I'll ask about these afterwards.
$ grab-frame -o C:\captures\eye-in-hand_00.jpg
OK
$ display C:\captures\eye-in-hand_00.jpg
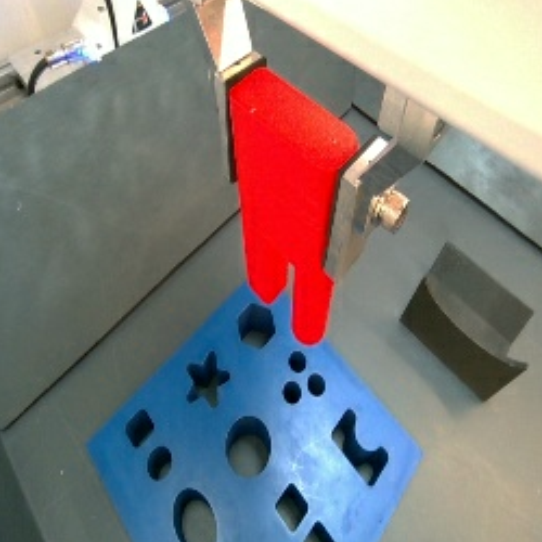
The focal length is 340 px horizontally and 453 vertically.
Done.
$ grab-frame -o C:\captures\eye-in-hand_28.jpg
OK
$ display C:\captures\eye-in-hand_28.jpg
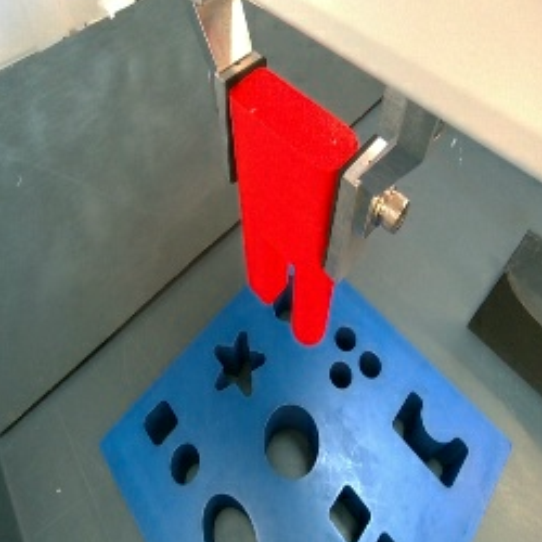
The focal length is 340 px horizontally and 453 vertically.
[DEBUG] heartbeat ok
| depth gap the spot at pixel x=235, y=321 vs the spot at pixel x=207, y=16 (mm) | 185 |
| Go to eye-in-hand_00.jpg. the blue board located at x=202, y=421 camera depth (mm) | 325 |
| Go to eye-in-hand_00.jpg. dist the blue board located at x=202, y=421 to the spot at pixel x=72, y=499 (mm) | 147 |
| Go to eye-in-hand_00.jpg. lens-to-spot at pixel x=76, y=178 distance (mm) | 379 |
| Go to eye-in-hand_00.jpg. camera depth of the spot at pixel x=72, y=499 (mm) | 332 |
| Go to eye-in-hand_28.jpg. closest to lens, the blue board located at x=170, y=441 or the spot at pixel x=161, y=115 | blue board located at x=170, y=441 |
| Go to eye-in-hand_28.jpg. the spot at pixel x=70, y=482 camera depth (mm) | 294 |
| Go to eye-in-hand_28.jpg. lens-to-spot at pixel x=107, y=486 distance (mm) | 292 |
